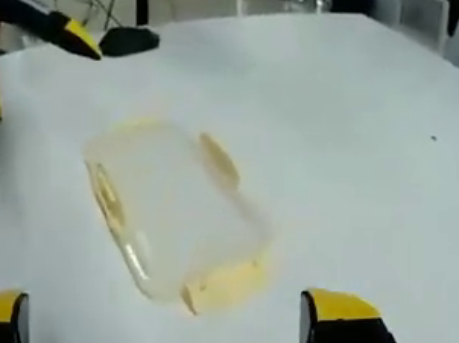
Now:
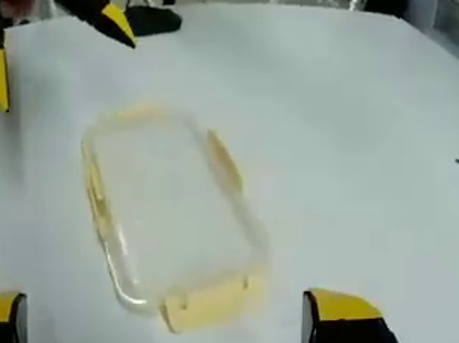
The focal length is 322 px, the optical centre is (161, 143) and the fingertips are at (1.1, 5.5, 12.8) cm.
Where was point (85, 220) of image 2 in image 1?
[97, 222]
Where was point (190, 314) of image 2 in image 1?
[208, 295]
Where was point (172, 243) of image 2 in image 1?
[183, 234]
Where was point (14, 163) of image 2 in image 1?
[21, 179]
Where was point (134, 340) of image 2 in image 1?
[154, 325]
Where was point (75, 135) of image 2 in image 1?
[77, 150]
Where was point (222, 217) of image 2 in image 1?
[224, 209]
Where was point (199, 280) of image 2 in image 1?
[213, 264]
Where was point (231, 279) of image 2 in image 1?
[242, 261]
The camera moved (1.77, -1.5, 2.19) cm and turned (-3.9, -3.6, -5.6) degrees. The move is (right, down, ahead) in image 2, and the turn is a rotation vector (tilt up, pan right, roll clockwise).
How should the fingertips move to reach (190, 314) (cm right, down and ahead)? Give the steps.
Same point in image 1: (208, 295)
Lens distortion: too large to triangulate
Depth by eye ≈ 18.1 cm
Right of the camera ≈ 1.8 cm
Down from the camera ≈ 10.8 cm
From the fingertips = (right, down, depth) − fingertips = (1.8, 10.8, 18.1) − (1.1, 5.5, 12.8) = (0.7, 5.3, 5.3) cm
If I closed now, would that point be between the fingertips? no
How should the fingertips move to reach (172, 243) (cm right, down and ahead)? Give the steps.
Same point in image 1: (183, 234)
Lens distortion: small
Corrected for the turn = (183, 234) rotated by (3.9, 3.6, 5.6) degrees = (195, 214)
Shift in y = 214 − 243 = -29 px
Pixels from centre = 214 − 143 = 71 px
Depth = (focal length × move down − pixels from centre × move ahead) / shift = (322 × (-1.5) − 71 × 2.19) / (-29) = (-483 − 155.49) / (-29) = -638.49 / (-29) = 22.0 cm
Right of the camera ≈ 0.8 cm
Down from the camera ≈ 7.1 cm
From the fingertips = (right, down, depth) − fingertips = (0.8, 7.1, 22.0) − (1.1, 5.5, 12.8) = (-0.3, 1.6, 9.2) cm
If I closed now, would that point be between the fingertips? no
